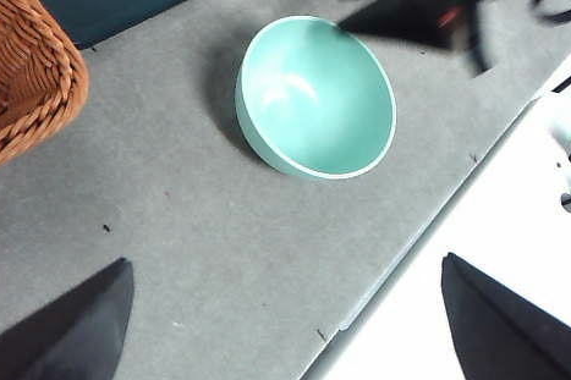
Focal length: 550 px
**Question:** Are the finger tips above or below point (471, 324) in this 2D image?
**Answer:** above

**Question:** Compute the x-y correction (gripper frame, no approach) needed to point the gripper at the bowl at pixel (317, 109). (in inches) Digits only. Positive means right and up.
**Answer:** 0.8, -2.4

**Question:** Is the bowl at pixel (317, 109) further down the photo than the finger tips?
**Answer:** no

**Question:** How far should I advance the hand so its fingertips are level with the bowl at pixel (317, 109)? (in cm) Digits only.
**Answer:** 31.0

